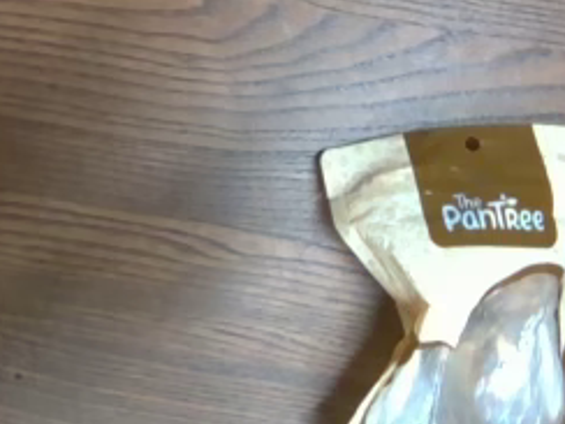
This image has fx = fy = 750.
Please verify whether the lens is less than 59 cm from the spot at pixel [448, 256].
yes
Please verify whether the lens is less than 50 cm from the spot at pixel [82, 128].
yes
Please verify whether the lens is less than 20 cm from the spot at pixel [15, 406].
no
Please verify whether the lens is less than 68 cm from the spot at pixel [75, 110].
yes
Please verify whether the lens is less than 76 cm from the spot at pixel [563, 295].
yes
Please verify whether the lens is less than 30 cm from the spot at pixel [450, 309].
no
